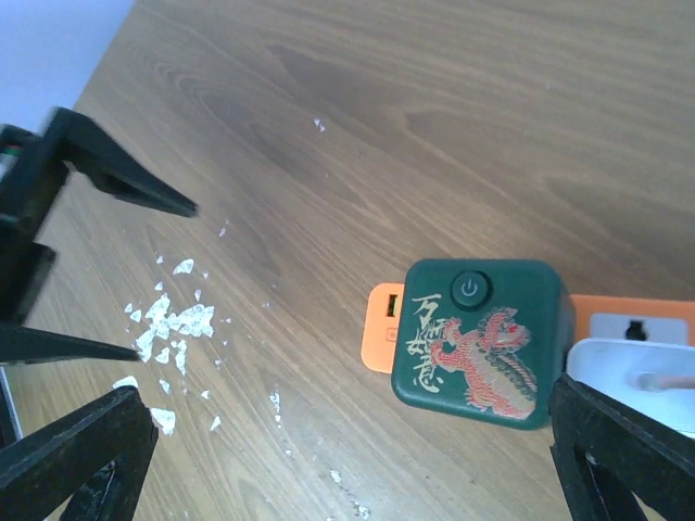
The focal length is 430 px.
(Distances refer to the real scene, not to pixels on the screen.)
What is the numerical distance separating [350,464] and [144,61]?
53.4cm

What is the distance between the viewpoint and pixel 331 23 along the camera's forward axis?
1.206 feet

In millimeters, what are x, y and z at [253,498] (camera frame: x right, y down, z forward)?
(-64, 159, 283)

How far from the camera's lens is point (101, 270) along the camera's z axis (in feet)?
1.497

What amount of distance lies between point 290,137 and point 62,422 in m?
0.314

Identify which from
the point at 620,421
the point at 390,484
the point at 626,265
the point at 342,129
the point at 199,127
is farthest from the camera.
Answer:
the point at 199,127

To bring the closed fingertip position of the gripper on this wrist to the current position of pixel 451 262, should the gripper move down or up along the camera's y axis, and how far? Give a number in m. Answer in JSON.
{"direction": "up", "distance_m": 0.033}

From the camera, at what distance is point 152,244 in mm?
418

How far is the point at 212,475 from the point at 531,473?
22.0 centimetres

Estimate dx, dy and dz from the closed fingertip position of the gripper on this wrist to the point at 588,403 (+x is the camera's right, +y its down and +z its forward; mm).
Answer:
(45, -6, -16)

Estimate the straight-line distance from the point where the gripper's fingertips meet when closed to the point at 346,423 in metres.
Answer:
0.180

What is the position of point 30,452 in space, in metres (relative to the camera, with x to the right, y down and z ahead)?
(-0.047, 0.028, 0.062)

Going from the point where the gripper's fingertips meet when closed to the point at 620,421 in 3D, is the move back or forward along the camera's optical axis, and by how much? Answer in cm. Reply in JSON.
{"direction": "back", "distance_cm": 2.5}

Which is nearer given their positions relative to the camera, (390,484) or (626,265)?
(626,265)

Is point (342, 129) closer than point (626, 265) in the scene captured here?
No

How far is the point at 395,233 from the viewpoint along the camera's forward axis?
0.280m

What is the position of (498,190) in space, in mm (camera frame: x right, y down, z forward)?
(89, -43, 252)

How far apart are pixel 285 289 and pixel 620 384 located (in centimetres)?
22.4

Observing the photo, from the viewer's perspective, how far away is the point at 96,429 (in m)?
0.074

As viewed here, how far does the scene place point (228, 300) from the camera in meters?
0.344

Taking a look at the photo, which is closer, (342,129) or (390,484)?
(390,484)

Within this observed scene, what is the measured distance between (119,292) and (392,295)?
0.320 meters

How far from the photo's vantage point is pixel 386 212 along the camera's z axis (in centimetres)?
28.8

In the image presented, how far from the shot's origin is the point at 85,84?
2.120ft

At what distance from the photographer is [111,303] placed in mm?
430

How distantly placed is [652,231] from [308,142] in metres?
0.241

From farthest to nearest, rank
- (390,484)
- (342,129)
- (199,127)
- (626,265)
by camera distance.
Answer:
1. (199,127)
2. (342,129)
3. (390,484)
4. (626,265)
